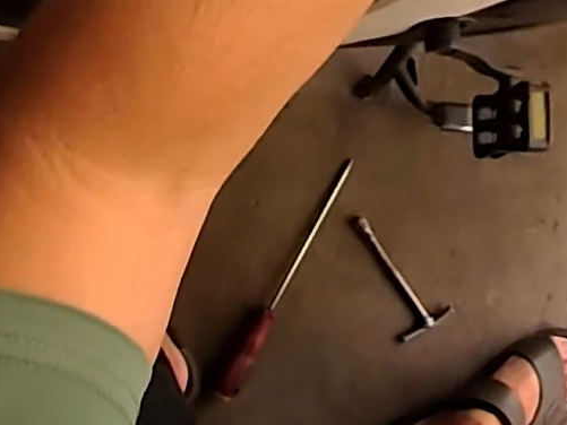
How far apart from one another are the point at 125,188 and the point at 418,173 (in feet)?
2.280

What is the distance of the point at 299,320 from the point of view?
33.20 inches

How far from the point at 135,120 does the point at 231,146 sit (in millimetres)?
42

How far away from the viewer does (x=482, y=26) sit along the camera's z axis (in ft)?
1.870

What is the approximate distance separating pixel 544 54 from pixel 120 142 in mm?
785

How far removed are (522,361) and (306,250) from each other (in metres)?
0.288

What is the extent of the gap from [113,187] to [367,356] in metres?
0.692

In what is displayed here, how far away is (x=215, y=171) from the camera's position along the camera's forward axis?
0.230 metres

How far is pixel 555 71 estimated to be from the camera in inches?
34.29

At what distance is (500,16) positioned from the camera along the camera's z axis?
1.847ft

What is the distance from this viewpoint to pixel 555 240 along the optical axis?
866mm

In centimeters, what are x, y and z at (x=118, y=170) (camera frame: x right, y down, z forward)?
(-4.6, -1.2, 20.0)

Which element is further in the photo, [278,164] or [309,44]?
[278,164]

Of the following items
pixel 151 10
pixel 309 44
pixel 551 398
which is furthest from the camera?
pixel 551 398

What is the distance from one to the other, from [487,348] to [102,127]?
0.759 meters

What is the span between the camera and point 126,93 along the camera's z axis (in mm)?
185

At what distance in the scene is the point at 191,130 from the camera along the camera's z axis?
20.7cm

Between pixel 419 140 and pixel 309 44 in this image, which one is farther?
pixel 419 140

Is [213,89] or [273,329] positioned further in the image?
[273,329]

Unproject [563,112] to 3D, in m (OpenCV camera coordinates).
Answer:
(0.349, -0.125, 0.873)

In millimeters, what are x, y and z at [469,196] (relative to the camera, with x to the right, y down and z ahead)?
(229, -20, 867)

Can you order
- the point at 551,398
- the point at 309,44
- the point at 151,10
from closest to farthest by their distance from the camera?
the point at 151,10, the point at 309,44, the point at 551,398

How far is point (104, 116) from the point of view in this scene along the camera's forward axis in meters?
0.188
